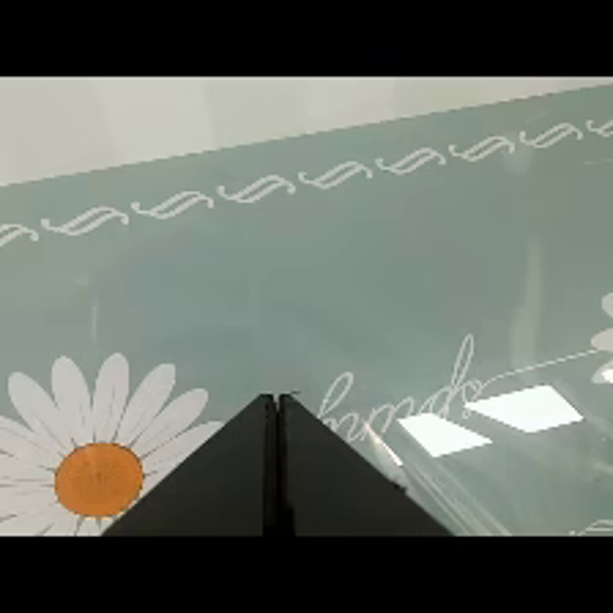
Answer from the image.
Point column 461, row 285 — depth? A rough figure will do.
Answer:
Point column 461, row 285 sits about 0.32 meters away.
Point column 157, row 310 — depth? A rough figure will do.
Answer:
Point column 157, row 310 sits about 0.28 meters away.
Point column 578, row 214 — depth? A rough figure will do.
Answer:
Point column 578, row 214 sits about 0.32 meters away.
Point column 480, row 181 — depth? A rough figure will do.
Answer:
Point column 480, row 181 sits about 0.31 meters away.
Point column 318, row 294 — depth? A rough figure will do.
Answer:
Point column 318, row 294 sits about 0.30 meters away.
Point column 452, row 335 — depth? A rough figure will do.
Answer:
Point column 452, row 335 sits about 0.33 meters away.
Measure the straight-line distance from point column 480, row 181 to point column 206, row 209. A rough figure will do.
Answer:
It comes to 0.13 meters.
